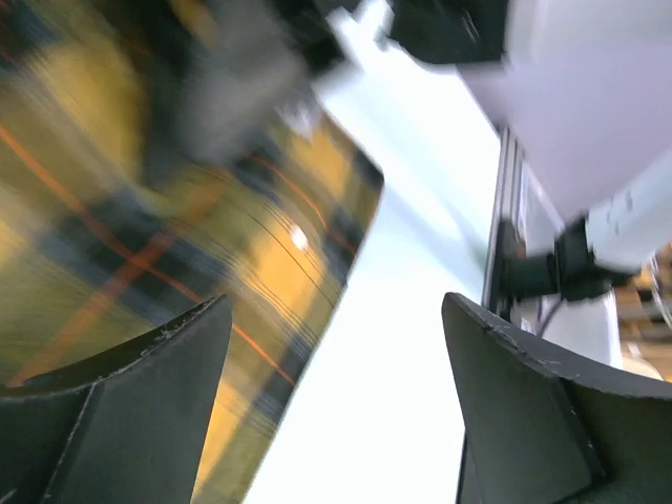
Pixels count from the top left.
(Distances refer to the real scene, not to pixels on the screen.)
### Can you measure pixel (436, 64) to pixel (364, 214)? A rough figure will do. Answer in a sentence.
The actual distance between pixel (436, 64) and pixel (364, 214) is close to 14 centimeters.

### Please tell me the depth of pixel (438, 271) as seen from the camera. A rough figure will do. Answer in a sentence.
The camera sees pixel (438, 271) at a depth of 44 centimeters.

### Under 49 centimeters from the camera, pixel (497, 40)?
yes

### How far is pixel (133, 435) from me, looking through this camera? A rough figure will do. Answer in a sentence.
In this image, the depth of pixel (133, 435) is roughly 8 centimeters.

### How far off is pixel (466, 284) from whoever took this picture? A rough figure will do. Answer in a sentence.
Measured from the camera, pixel (466, 284) is 48 centimeters away.

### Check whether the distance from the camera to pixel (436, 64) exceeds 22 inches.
no

